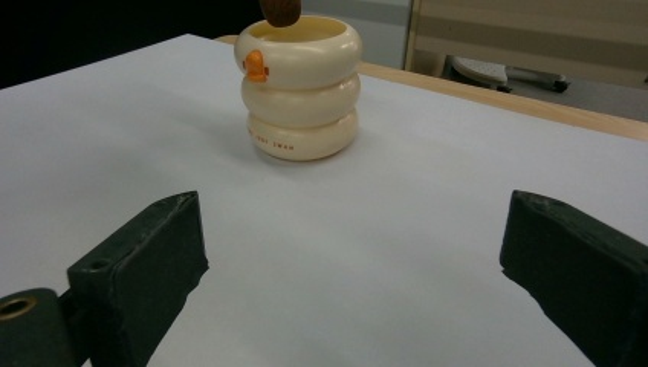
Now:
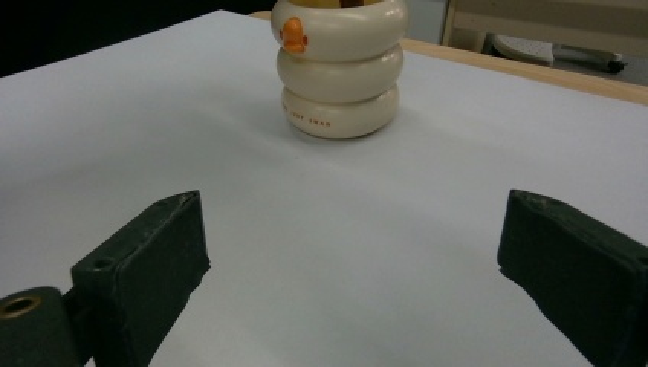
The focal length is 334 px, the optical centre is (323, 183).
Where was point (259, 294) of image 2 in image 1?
[225, 314]
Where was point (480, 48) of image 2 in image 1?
[441, 69]
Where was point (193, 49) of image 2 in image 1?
[159, 74]
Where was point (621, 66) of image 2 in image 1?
[565, 86]
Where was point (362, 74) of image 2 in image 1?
[322, 100]
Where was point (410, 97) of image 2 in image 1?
[370, 119]
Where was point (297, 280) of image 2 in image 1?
[262, 298]
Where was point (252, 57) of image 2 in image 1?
[219, 81]
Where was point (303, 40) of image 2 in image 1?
[264, 71]
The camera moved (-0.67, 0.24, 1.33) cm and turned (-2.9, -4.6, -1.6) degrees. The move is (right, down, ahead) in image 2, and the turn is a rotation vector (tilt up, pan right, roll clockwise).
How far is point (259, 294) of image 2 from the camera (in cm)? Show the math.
In image 1: (225, 314)
Lens distortion: small
Corrected for the turn = (225, 314) rotated by (2.9, 4.6, 1.6) degrees = (252, 290)
Shift in x = 252 − 259 = -7 px, too small to triangulate
Depth by eye ≈ 17.6 cm
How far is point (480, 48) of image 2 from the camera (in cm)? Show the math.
In image 1: (441, 69)
Lens distortion: small
Corrected for the turn = (441, 69) rotated by (2.9, 4.6, 1.6) degrees = (478, 50)
Shift in x = 478 − 480 = -2 px, too small to triangulate
Depth by eye ≈ 181.3 cm
